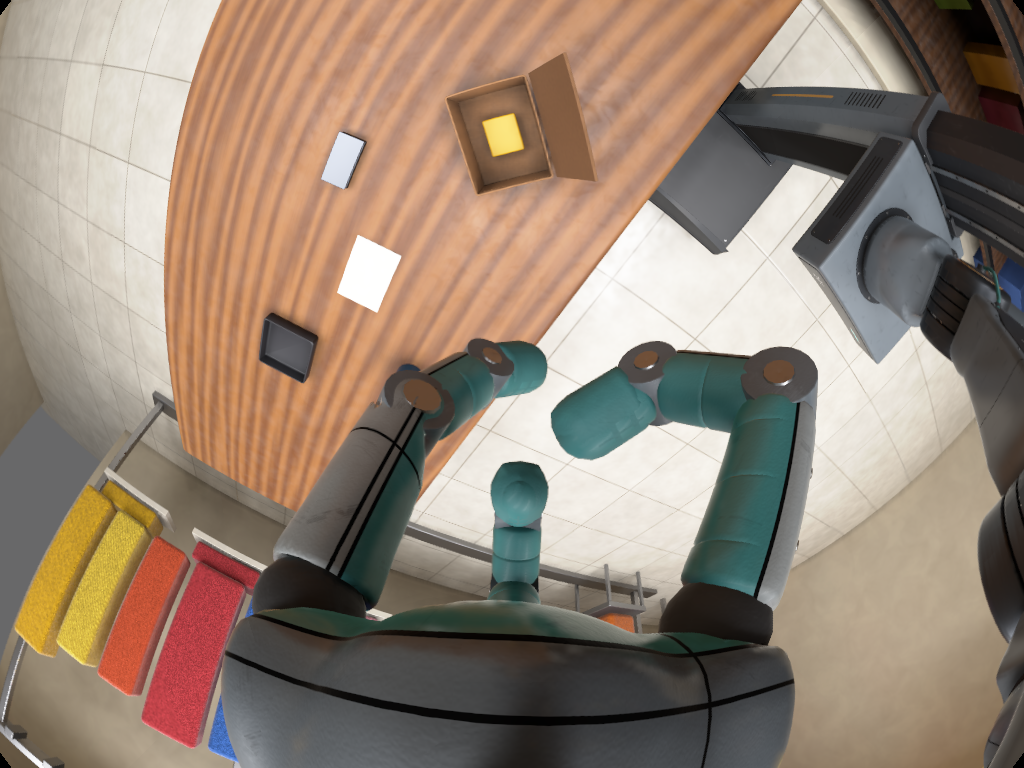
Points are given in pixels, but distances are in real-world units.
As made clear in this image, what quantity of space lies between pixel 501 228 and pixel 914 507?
15.618 ft

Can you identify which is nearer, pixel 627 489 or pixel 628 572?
pixel 627 489

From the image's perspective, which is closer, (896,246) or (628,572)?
(896,246)

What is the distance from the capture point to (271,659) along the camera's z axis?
0.097 ft

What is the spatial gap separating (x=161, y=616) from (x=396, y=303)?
218.2 cm

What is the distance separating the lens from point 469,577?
3218mm

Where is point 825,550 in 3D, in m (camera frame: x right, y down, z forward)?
(3.604, 1.914, 3.023)

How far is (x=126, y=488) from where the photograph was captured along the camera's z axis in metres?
1.361

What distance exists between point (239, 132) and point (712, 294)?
5.462ft

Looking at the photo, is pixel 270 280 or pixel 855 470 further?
pixel 855 470

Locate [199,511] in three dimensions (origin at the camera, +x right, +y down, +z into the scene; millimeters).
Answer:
(-2814, 1148, 2476)

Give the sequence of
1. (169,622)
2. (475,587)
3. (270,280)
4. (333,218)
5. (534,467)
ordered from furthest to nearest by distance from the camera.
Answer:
(475,587), (169,622), (270,280), (333,218), (534,467)

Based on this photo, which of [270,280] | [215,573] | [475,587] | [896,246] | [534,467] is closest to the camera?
[534,467]

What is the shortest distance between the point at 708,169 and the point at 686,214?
16.5cm

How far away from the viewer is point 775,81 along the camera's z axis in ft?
2.768

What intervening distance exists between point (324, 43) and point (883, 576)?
518.2 cm

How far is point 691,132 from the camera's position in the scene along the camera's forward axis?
461 millimetres

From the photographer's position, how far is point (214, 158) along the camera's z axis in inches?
18.95

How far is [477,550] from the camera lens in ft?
9.001

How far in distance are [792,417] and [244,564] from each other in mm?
2491

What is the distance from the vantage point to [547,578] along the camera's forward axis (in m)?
3.153

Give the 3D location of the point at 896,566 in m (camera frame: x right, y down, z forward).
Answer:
(3.930, 1.865, 2.111)

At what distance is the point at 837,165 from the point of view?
521 mm
